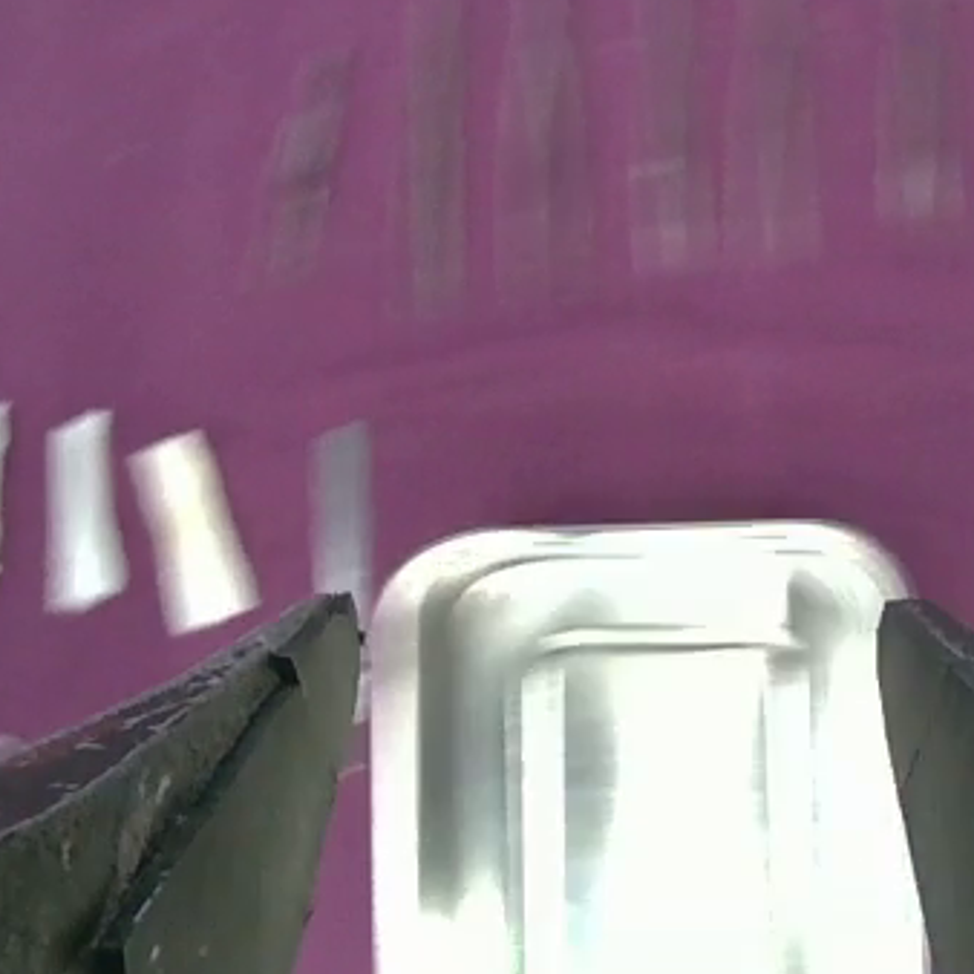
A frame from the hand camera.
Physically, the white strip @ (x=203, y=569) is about 3in in length.
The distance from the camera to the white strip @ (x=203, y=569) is 17in.
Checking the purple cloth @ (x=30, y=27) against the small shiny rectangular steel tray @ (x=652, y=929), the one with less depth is the small shiny rectangular steel tray.
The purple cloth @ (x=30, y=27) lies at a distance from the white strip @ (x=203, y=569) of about 10in.
